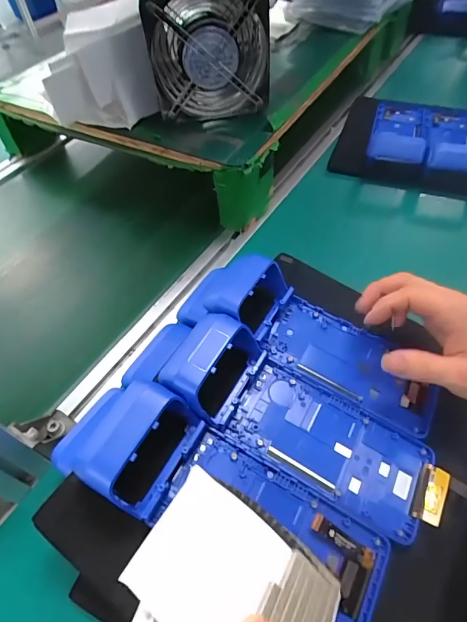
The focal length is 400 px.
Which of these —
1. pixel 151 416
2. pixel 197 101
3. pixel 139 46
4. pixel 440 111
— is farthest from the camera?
pixel 440 111

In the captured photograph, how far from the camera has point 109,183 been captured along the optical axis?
61.9 cm

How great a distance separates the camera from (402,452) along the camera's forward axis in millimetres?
333

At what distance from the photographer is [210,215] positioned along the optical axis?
0.644m

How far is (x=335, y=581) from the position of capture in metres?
0.249

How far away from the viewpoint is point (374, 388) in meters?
0.358

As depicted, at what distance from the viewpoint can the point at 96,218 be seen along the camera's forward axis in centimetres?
66.6

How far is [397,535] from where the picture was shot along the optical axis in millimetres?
297

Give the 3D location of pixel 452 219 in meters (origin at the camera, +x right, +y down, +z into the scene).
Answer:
(0.313, -0.131, 0.558)

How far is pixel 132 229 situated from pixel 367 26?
0.557m

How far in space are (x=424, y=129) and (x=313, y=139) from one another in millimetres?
192

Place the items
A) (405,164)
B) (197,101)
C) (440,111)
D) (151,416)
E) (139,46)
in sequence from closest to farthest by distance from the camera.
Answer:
(151,416), (139,46), (197,101), (405,164), (440,111)

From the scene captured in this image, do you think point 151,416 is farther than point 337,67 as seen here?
No

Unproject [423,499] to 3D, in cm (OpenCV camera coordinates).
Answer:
(14.7, 14.6, 30.9)

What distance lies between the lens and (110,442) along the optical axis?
0.287m

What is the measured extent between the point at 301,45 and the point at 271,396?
661 millimetres

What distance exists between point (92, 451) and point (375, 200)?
51.7 cm

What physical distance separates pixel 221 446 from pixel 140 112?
455mm

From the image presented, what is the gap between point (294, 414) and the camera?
1.126ft

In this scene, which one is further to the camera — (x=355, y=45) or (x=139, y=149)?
(x=355, y=45)

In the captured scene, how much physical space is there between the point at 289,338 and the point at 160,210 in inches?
14.30

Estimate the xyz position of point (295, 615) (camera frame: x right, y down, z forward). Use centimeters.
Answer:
(3.5, 16.8, 22.5)

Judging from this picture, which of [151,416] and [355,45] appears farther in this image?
[355,45]
